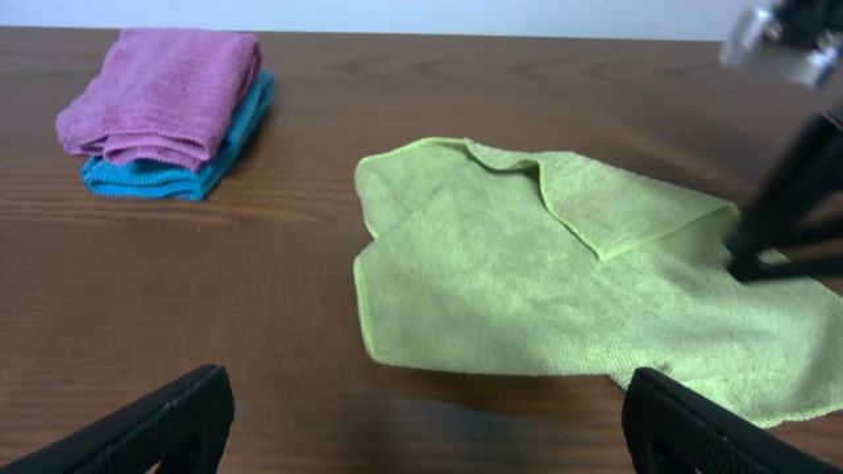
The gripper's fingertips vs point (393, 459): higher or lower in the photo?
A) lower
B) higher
B
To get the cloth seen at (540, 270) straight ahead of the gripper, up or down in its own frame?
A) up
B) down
B
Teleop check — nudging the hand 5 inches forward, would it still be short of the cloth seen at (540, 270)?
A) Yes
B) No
A
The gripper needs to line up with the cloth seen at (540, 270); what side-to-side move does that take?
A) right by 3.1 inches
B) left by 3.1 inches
A
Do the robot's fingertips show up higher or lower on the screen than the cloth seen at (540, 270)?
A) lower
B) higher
A
